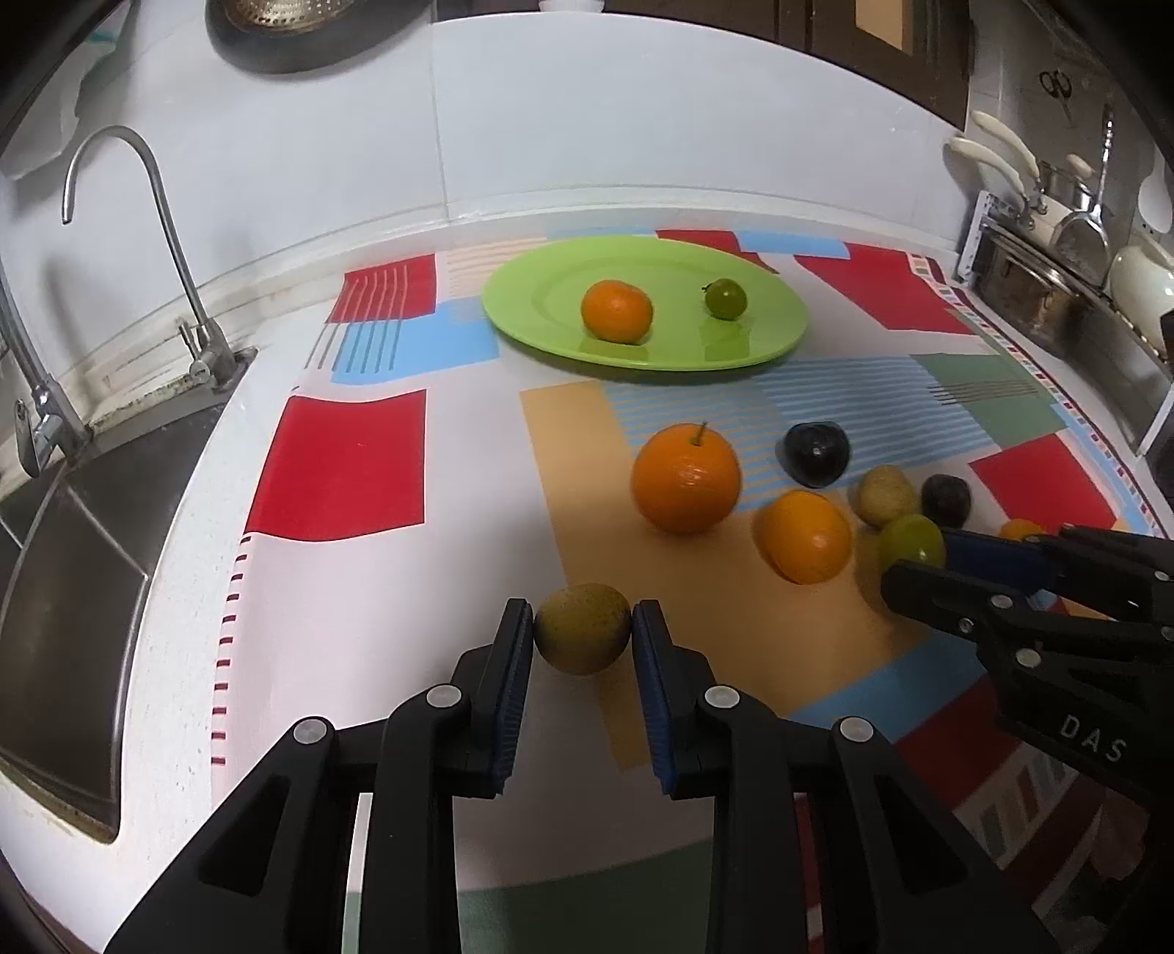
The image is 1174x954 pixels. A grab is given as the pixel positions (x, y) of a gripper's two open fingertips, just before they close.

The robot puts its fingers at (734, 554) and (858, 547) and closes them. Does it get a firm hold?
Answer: Yes

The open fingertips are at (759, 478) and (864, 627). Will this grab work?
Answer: Yes

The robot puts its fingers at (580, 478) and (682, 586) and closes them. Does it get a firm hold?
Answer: No

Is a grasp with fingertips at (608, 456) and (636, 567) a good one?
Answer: No

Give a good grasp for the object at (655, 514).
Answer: [[630, 456], [725, 558]]

